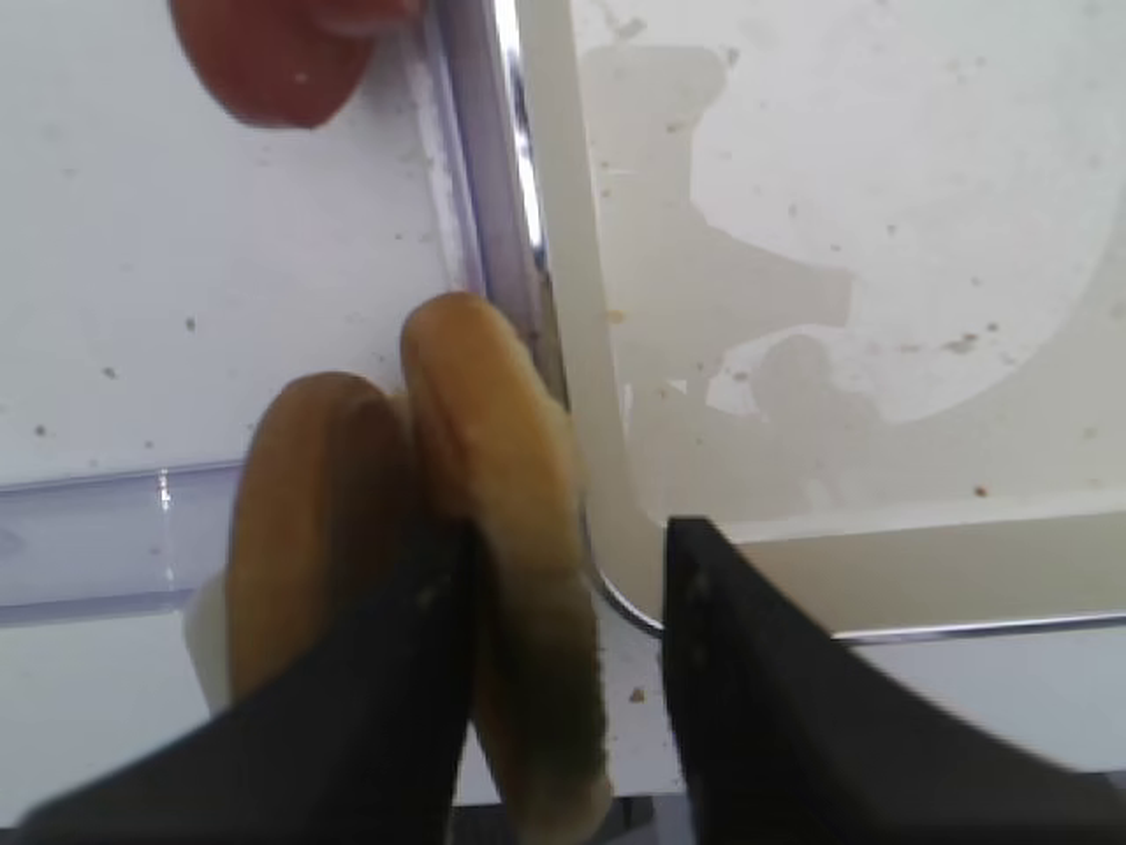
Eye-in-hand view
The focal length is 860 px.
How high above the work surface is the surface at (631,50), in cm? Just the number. 0.0
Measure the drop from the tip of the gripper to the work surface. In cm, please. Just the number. 6.8
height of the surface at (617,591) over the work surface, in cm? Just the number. 2.4
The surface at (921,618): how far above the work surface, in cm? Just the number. 2.4
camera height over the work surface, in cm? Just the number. 17.4
